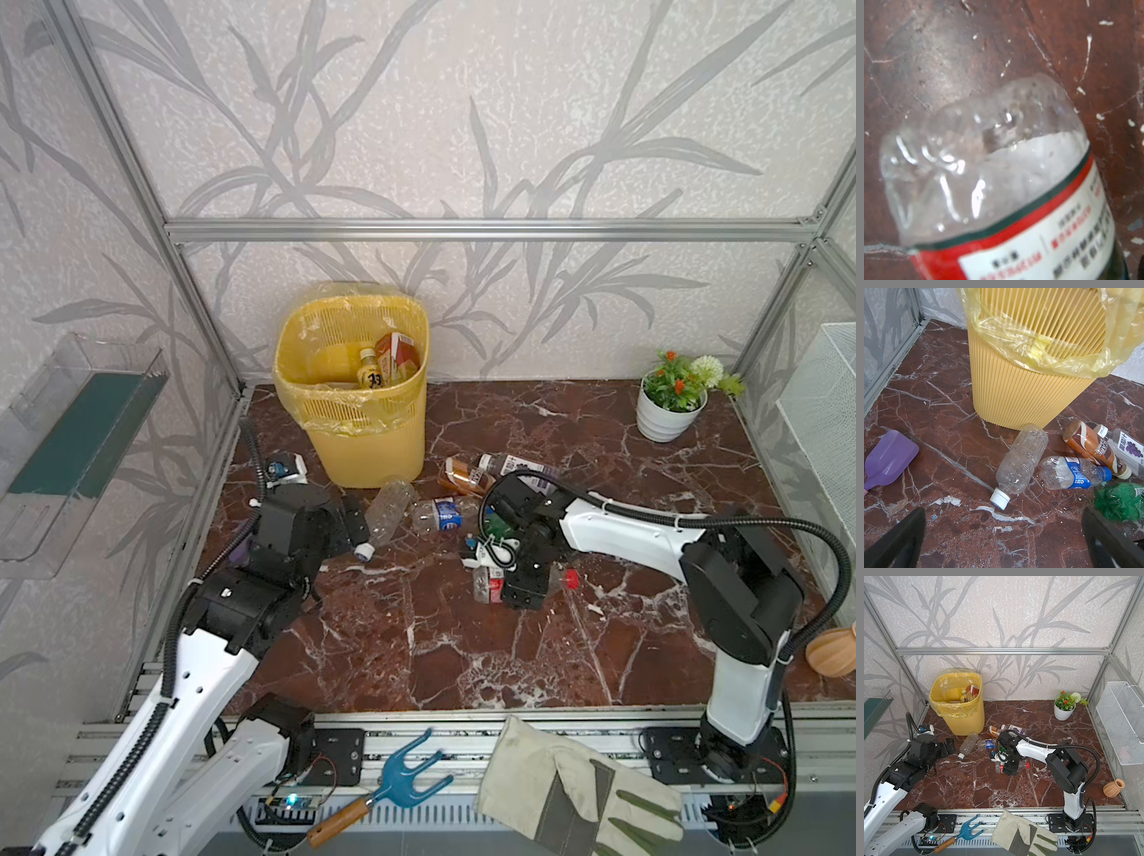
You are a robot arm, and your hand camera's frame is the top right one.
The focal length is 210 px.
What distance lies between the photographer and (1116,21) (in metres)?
0.08

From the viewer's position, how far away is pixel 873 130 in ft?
0.41

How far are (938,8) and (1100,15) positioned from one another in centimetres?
7.1

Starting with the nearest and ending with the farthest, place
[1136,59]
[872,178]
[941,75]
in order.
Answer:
1. [1136,59]
2. [941,75]
3. [872,178]

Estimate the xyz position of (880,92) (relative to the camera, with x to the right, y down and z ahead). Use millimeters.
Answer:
(-58, -22, 120)

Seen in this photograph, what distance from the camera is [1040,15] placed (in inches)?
3.63

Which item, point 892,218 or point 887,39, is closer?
point 887,39

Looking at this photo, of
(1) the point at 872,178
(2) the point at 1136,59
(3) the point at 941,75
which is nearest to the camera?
(2) the point at 1136,59

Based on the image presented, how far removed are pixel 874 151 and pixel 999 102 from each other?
0.232 ft

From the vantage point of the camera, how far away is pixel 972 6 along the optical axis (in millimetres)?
99

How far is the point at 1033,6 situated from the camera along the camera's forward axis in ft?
0.30

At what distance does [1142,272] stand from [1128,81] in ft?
0.25

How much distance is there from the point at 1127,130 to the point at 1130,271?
7.4 centimetres

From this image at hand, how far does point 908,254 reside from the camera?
13.6cm

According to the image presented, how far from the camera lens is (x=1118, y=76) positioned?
0.09 meters

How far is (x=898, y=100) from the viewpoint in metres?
0.12

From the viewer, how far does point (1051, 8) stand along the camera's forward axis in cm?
9.0

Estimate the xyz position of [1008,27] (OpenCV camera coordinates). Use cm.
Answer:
(0.3, -4.7, 9.7)

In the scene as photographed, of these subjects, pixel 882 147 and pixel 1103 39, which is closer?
pixel 1103 39

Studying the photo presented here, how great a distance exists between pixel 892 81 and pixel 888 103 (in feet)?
0.03

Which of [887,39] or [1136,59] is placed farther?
[887,39]

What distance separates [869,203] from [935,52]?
8.6 cm

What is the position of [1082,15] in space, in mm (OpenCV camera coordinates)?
(34, -50, 87)
